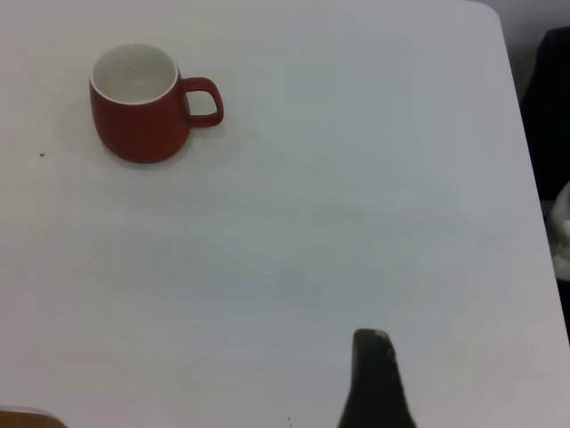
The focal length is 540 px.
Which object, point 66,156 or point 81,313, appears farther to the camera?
point 66,156

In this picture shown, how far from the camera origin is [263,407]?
441 mm

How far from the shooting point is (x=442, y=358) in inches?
18.61

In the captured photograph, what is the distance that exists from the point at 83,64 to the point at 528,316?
532 millimetres

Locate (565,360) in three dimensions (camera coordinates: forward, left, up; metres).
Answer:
(0.480, -0.251, -0.125)

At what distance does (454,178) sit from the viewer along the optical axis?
57.3 centimetres

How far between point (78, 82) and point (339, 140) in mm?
294

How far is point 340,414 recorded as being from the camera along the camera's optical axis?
44.4 centimetres

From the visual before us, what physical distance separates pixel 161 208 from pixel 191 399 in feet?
0.608

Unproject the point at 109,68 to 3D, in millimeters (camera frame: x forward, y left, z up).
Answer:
(529, 166, 146)

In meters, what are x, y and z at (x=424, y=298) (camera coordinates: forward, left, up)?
(0.501, -0.133, -0.073)

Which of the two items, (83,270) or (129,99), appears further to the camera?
(129,99)

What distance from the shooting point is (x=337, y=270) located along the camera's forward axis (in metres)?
0.509

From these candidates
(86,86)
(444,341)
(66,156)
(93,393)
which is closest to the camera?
(93,393)

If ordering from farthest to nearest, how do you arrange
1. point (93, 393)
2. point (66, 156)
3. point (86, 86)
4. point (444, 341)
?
point (86, 86), point (66, 156), point (444, 341), point (93, 393)

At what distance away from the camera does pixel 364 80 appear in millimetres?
636

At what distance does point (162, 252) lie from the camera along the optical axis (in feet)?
1.655

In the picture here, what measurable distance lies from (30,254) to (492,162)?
472 mm

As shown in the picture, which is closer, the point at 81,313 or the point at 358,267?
the point at 81,313

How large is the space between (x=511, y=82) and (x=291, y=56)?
0.264 metres

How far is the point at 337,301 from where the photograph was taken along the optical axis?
49.2cm

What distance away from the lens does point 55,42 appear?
0.629m

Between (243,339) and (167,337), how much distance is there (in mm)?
64
